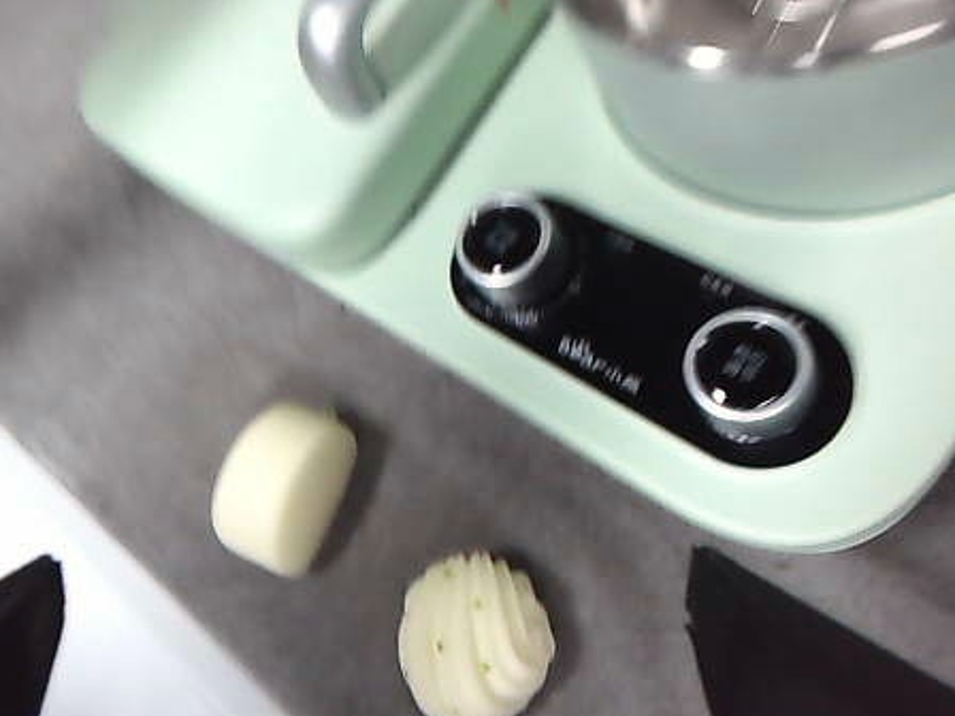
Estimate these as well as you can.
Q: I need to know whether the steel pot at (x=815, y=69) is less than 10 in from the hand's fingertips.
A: Yes
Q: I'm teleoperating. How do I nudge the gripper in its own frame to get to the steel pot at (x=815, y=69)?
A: 3.8 in right; 2.1 in up; 4.6 in forward
